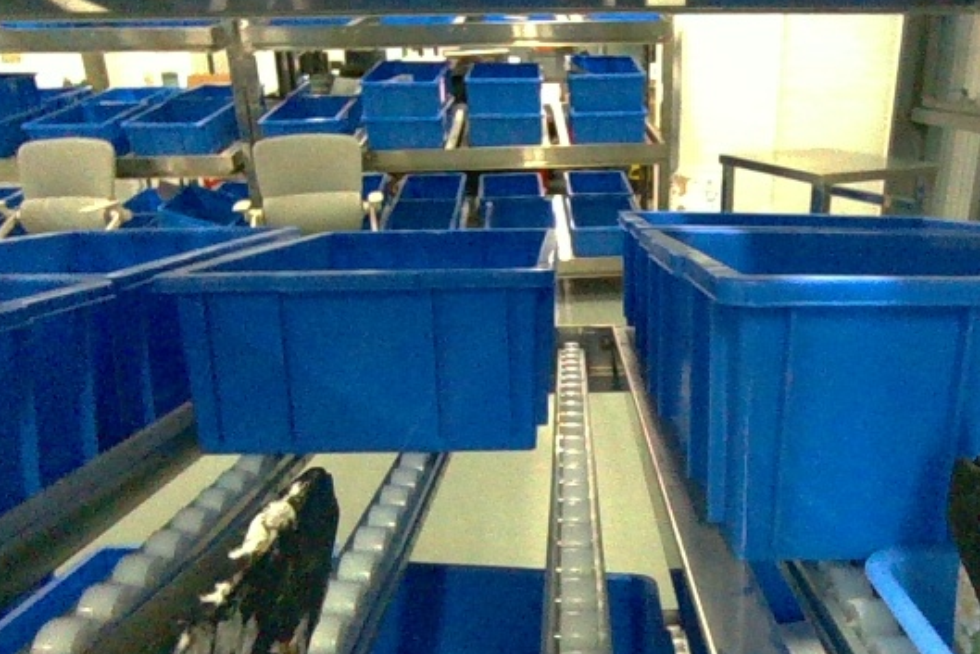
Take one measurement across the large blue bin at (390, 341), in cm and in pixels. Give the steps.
Physical size ≈ 32.4 cm
Endpoints: (187, 346), (552, 338)
Apparent size = sqrt((552 - 187)^2 + (346 - 338)^2) = 365 px
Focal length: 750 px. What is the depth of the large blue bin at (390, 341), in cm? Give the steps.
Distance = focal length * physical size / apparent size = 750 * 32.4 / 365 = 66.6 cm
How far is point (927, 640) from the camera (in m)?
0.350
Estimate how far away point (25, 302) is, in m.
0.533
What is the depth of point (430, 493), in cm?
66.1
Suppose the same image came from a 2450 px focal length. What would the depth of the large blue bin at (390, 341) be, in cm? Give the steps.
Distance = focal length * physical size / apparent size = 2450 * 32.4 / 365 = 217.5 cm
